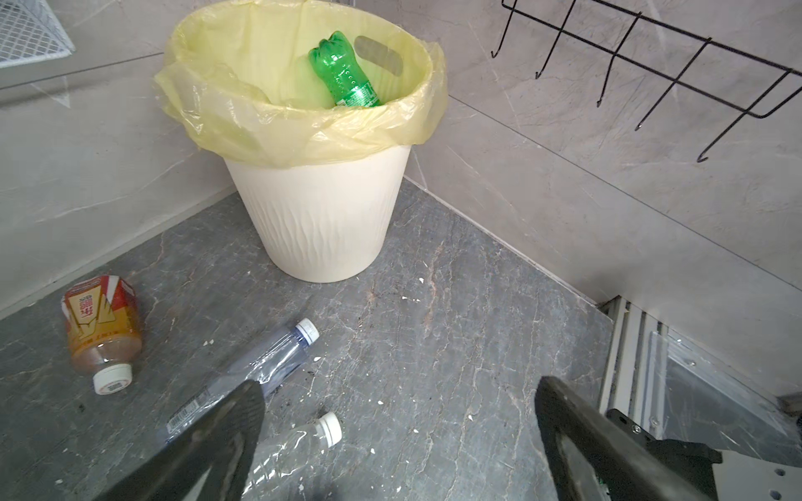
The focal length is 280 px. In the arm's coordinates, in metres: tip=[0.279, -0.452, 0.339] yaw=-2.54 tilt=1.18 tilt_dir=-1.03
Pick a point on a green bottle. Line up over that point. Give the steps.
Green bottle: at (344, 74)
Where the gripper would land: (360, 468)
Offset right in the picture ≈ -0.065 m
Offset up in the picture ≈ 0.404 m
Picture right, in the arm's axes = (cos(yaw), sin(yaw)) = (cos(-2.54), sin(-2.54)) = (-0.824, -0.566)
Picture up, in the arm's axes = (-sin(yaw), cos(yaw)) = (0.566, -0.824)
Move = offset right × picture right + offset up × picture up = -0.065 × (-0.824, -0.566) + 0.404 × (0.566, -0.824) = (0.282, -0.296) m
Goal = tip + move = (0.279, -0.452) + (0.282, -0.296) = (0.561, -0.748) m
Distance to move = √(0.282² + (-0.296)²) = 0.409 m
Lined up before the move (within 0.02 m)? 0.409 ≥ 0.02, so no
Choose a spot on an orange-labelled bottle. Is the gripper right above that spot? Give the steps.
Orange-labelled bottle: at (101, 330)
Where the gripper would land: (360, 468)
Offset right in the picture ≈ -0.313 m
Offset up in the picture ≈ 0.118 m
Picture right, in the arm's axes = (cos(yaw), sin(yaw)) = (cos(-2.54), sin(-2.54)) = (-0.824, -0.566)
Picture up, in the arm's axes = (-sin(yaw), cos(yaw)) = (0.566, -0.824)
Move = offset right × picture right + offset up × picture up = -0.313 × (-0.824, -0.566) + 0.118 × (0.566, -0.824) = (0.325, 0.080) m
Goal = tip + move = (0.279, -0.452) + (0.325, 0.080) = (0.604, -0.372) m
Distance to move = √(0.325² + 0.080²) = 0.335 m
Lined up (within 0.02 m)? 0.335 ≥ 0.02, so no
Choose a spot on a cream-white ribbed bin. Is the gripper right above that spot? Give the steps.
Cream-white ribbed bin: at (322, 217)
Where the gripper would land: (360, 468)
Offset right in the picture ≈ -0.069 m
Offset up in the picture ≈ 0.214 m
Picture right, in the arm's axes = (cos(yaw), sin(yaw)) = (cos(-2.54), sin(-2.54)) = (-0.824, -0.566)
Picture up, in the arm's axes = (-sin(yaw), cos(yaw)) = (0.566, -0.824)
Move = offset right × picture right + offset up × picture up = -0.069 × (-0.824, -0.566) + 0.214 × (0.566, -0.824) = (0.178, -0.137) m
Goal = tip + move = (0.279, -0.452) + (0.178, -0.137) = (0.457, -0.589) m
Distance to move = √(0.178² + (-0.137)²) = 0.225 m
Lined up (within 0.02 m)? 0.225 ≥ 0.02, so no
